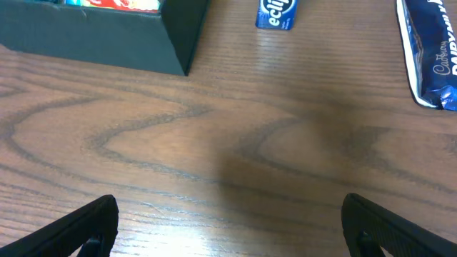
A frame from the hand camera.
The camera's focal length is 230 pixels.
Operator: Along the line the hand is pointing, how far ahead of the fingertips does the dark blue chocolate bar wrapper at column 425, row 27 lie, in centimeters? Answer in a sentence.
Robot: Looking down the gripper's axis, the fingertips are behind the dark blue chocolate bar wrapper at column 425, row 27 by 16.1 centimeters.
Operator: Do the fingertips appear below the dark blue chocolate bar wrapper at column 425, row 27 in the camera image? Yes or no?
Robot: Yes.
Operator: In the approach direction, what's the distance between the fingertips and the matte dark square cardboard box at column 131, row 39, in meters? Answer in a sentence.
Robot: Looking down the gripper's axis, the fingertips are behind the matte dark square cardboard box at column 131, row 39 by 0.131 meters.
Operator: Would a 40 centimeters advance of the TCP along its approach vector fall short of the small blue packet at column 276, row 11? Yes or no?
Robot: no
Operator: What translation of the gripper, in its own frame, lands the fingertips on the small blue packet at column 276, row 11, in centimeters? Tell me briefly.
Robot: Shift 4.8 centimeters right, 8.1 centimeters up and 17.9 centimeters forward.
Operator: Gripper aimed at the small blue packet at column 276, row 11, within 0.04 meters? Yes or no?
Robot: no
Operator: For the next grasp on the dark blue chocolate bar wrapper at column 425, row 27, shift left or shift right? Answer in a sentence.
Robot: To line up with the dark blue chocolate bar wrapper at column 425, row 27, the gripper must shift right.
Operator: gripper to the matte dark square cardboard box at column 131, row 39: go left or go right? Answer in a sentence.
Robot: The matte dark square cardboard box at column 131, row 39 is positioned to the gripper's left.
